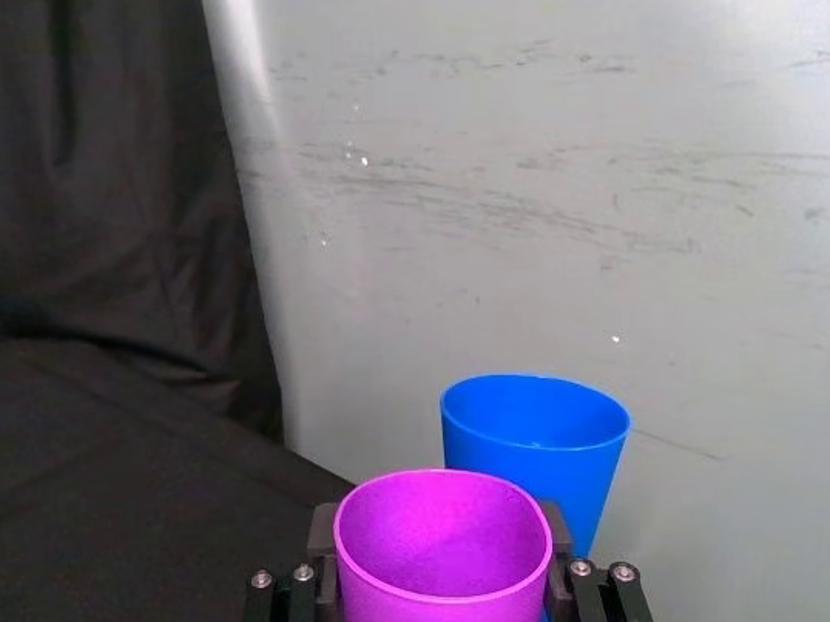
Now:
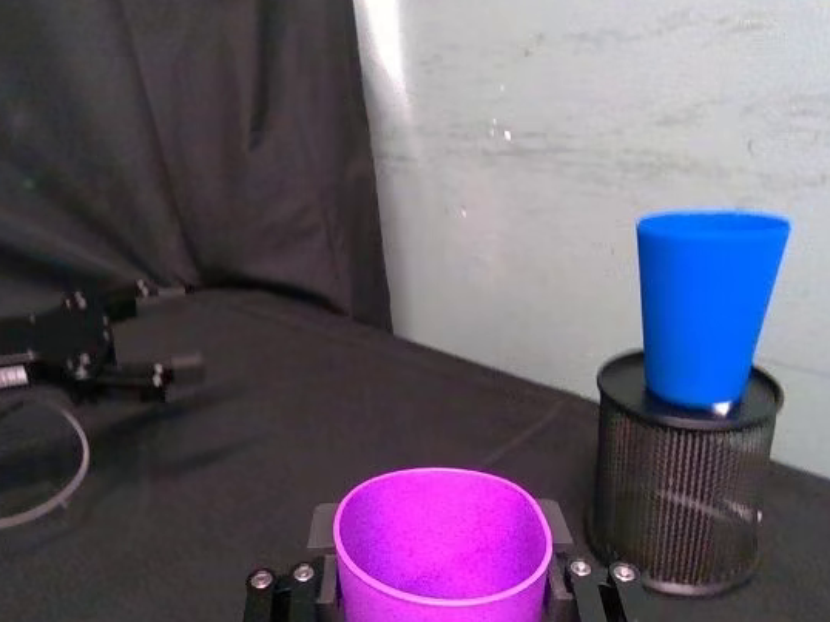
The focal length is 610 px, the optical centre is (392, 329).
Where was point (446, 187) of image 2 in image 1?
[304, 212]
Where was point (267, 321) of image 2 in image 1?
[74, 391]
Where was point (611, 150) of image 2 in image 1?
[473, 190]
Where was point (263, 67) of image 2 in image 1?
[65, 75]
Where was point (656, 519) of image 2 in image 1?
out of view
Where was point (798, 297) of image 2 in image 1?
[664, 366]
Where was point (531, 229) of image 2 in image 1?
[394, 267]
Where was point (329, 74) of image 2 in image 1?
[155, 83]
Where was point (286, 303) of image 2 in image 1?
[105, 361]
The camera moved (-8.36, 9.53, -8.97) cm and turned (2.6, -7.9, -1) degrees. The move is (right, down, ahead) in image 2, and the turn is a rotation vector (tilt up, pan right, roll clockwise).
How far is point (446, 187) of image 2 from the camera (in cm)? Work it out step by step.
Same point in image 1: (304, 212)
Lens distortion: small
Without the rotation = (304, 212) rotated by (-2.6, 7.9, 1) degrees = (391, 241)
Parallax in x = 391 − 446 = -55 px
Pixels from centre = 391 − 392 = -1 px
Depth = (focal length × move right − pixels from centre × move ahead) / parallax = (610 × (-8.36) − (-1) × (-8.97)) / (-55) = (-5099.6 − 8.97) / (-55) = -5108.57 / (-55) = 92.9 cm
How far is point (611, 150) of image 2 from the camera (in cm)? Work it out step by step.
Same point in image 1: (473, 190)
Lens distortion: small
Without the rotation = (473, 190) rotated by (-2.6, 7.9, 1) degrees = (562, 218)
Parallax in y = 218 − 150 = 68 px
Pixels from centre = 218 − 329 = -111 px
Depth = (focal length × move down − pixels from centre × move ahead) / parallax = (610 × 9.53 − (-111) × (-8.97)) / 68 = (5813.3 − 995.67) / 68 = 4817.63 / 68 = 70.8 cm
